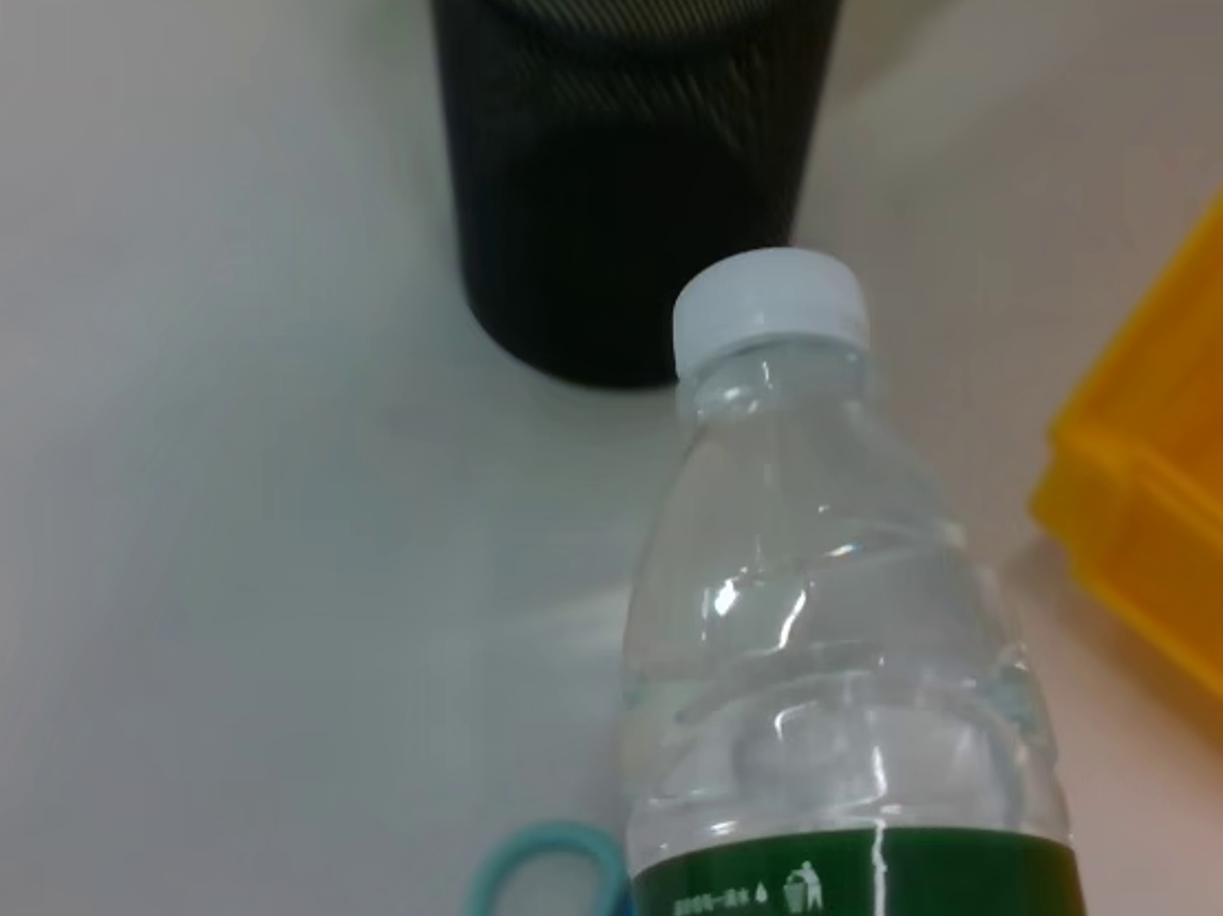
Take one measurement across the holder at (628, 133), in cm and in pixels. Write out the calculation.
Real size ≈ 7.4 cm
Opposite edges: (449, 161), (806, 161)
Size in pixels = 806 - 449 = 357 px
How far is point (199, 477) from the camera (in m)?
0.299
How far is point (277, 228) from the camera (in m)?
0.336
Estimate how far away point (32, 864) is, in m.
0.256
